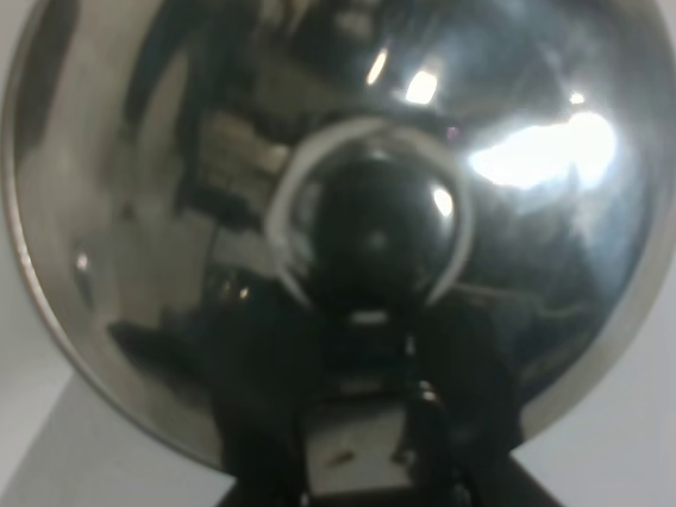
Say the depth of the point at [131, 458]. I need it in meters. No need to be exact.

The depth is 0.30 meters.

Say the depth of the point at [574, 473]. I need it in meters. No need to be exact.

The depth is 0.28 meters.

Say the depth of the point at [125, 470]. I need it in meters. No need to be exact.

The depth is 0.30 meters.

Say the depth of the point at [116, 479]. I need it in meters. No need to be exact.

The depth is 0.30 meters.

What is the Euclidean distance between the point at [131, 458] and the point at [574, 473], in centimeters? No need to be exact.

Straight line: 18 centimeters.

